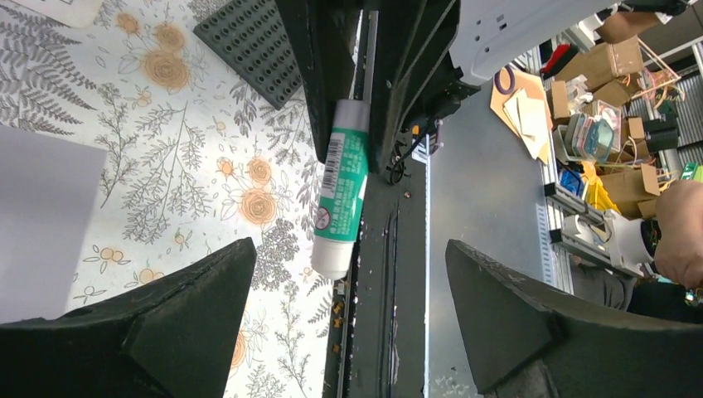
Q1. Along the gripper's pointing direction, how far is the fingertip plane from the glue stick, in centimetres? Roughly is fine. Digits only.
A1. 2

